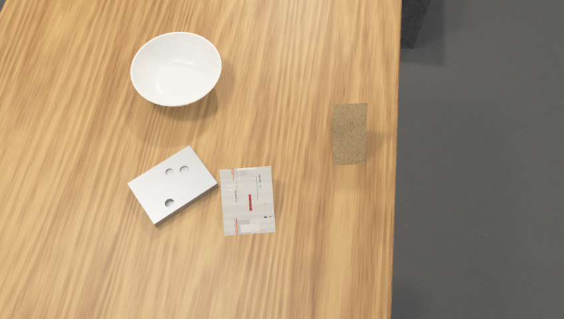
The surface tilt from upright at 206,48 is 30°.
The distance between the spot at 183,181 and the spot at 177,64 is 9.0 inches.
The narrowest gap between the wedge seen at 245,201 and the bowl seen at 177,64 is 5.1 inches.
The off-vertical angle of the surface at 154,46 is 29°.
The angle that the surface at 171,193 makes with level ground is 0°.
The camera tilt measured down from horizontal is 64°.
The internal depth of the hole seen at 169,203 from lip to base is 0.4 inches.
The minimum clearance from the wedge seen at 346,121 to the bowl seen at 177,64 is 7.6 inches.
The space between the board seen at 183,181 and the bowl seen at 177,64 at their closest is 2.5 inches.
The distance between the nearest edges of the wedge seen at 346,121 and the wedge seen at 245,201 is 3.9 inches.
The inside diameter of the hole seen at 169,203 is 0.6 inches.
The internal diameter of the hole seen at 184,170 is 0.6 inches.
